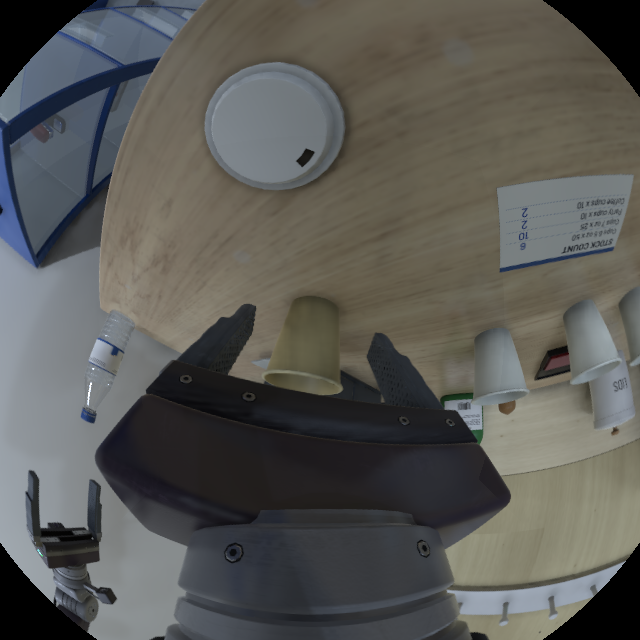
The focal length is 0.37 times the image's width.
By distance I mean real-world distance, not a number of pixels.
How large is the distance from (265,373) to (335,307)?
0.286 feet

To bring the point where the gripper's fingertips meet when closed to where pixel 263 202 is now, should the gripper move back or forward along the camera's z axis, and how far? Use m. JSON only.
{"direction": "back", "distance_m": 0.055}

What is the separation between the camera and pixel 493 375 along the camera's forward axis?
0.184 meters

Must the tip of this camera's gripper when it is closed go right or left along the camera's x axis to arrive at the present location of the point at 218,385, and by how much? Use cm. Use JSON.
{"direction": "left", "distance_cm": 2.6}

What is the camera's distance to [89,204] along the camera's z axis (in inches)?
13.52

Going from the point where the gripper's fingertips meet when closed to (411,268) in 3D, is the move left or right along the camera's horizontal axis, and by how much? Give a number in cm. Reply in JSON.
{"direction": "right", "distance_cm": 7.3}

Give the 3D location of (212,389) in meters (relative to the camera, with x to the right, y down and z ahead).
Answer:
(-0.032, 0.021, 0.063)

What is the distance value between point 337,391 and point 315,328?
60mm

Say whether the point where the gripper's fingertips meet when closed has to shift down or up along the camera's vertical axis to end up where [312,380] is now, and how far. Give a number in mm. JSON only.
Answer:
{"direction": "down", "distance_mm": 50}

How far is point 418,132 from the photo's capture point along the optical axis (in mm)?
79

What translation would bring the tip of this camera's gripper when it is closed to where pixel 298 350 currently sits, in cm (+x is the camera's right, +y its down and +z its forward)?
(-1.1, 1.3, -0.7)

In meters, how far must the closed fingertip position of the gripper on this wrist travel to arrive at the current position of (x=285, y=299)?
0.056

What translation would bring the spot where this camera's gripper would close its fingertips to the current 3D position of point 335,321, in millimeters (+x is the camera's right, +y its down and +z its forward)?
(19, -9, 23)

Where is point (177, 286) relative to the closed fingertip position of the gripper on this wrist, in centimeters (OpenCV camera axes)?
(-15.5, -4.8, 4.3)

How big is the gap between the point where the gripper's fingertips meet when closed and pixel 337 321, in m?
0.035

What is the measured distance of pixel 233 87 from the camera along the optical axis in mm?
62

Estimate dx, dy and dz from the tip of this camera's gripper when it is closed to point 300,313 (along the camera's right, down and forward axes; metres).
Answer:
(-0.012, -0.016, 0.016)

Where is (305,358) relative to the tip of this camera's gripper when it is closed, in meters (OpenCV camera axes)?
(-0.006, 0.019, -0.011)

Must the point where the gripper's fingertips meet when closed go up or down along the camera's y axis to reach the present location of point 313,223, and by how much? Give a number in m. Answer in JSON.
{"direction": "up", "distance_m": 0.072}

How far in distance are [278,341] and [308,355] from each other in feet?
0.114
